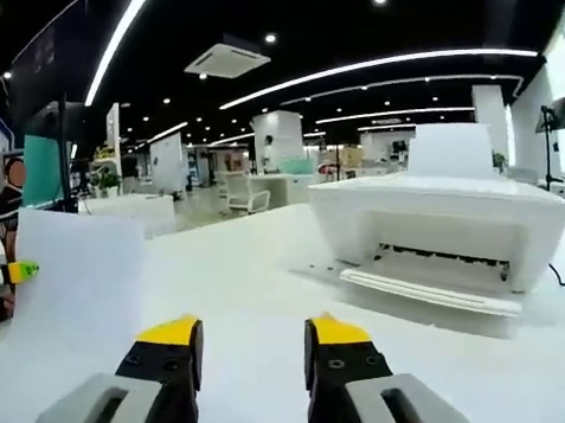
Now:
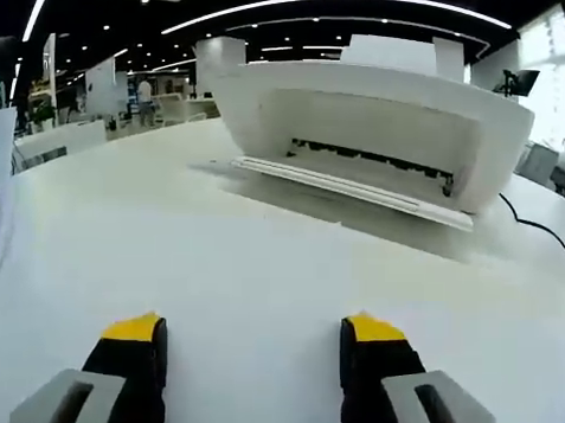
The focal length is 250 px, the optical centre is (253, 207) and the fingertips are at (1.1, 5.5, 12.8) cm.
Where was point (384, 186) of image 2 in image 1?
[454, 284]
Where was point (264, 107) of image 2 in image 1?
[357, 225]
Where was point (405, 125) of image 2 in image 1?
[471, 230]
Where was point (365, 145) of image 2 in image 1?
[438, 247]
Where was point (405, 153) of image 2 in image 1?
[470, 250]
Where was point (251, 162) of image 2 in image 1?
[354, 277]
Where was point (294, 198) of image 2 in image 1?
[387, 304]
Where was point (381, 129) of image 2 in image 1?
[451, 233]
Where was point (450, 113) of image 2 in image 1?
[504, 220]
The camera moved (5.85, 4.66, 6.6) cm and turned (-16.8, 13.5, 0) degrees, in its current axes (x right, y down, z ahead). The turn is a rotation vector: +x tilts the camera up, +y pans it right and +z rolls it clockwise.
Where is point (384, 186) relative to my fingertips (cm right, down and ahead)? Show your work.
Match in image 1: (454, 284)
Lens distortion: too large to triangulate
Estimated depth ≈ 26.7 cm
Right of the camera ≈ 15.5 cm
Down from the camera ≈ -2.5 cm
From the fingertips = (right, down, depth) - fingertips = (15.5, -2.5, 26.7) - (1.1, 5.5, 12.8) = (14.4, -8.0, 13.9) cm
Would the fingertips close on that exact spot? no
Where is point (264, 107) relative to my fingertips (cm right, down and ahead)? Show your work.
Match in image 1: (357, 225)
Lens distortion: too large to triangulate
Estimated depth ≈ 30.6 cm
Right of the camera ≈ 1.4 cm
Down from the camera ≈ -13.0 cm
From the fingertips = (right, down, depth) - fingertips = (1.4, -13.0, 30.6) - (1.1, 5.5, 12.8) = (0.3, -18.5, 17.8) cm
Would the fingertips close on that exact spot? no
